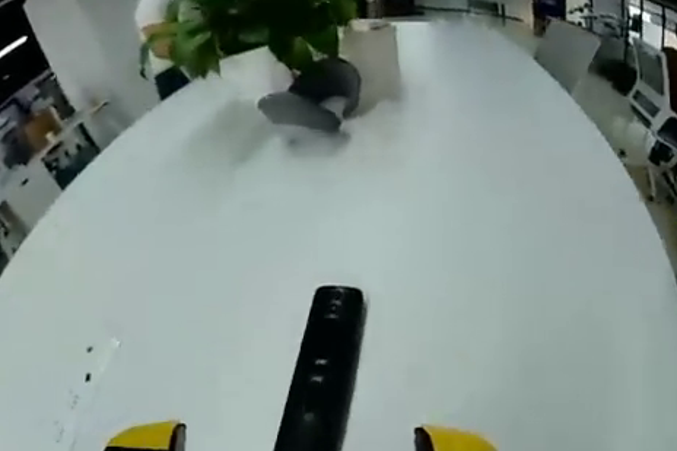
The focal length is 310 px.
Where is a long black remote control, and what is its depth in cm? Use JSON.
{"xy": [310, 438], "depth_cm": 17.0}
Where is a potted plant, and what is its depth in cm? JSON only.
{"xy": [280, 10], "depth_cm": 31.1}
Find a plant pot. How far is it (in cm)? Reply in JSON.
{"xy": [251, 73], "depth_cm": 44.3}
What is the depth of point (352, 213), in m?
0.293
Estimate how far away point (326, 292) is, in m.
0.229
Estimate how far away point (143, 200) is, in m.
0.421
